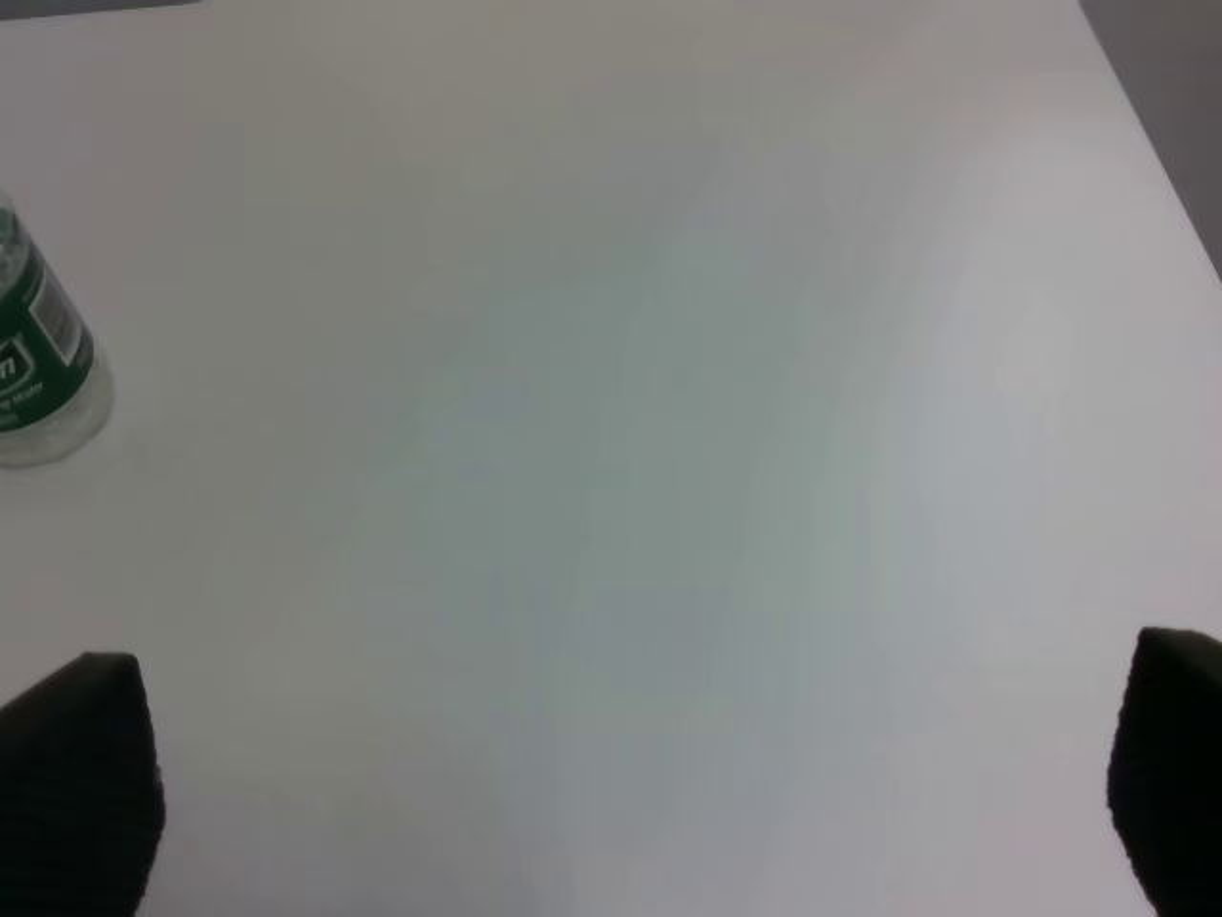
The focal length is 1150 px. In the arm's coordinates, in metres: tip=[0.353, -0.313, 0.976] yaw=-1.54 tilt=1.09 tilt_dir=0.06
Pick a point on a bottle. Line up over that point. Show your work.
Bottle: pixel (39, 363)
Going straight down, the gripper lands: below the image
Offset right in the image ≈ -0.201 m
Offset up in the image ≈ 0.223 m
Image right, in the arm's axes = (cos(yaw), sin(yaw)) = (cos(-1.54), sin(-1.54)) = (0.031, -1.000)
Image up, in the arm's axes = (-sin(yaw), cos(yaw)) = (1.000, 0.031)
Move = offset right · image right + offset up · image up = -0.201 · (0.031, -1.000) + 0.223 · (1.000, 0.031) = (0.217, 0.208) m
Target = tip + move = (0.353, -0.313) + (0.217, 0.208) = (0.570, -0.105) m
Length of the move = √(0.217² + 0.208²) = 0.301 m
Lined up before moving (within 0.02 m)? 0.301 ≥ 0.02, so no
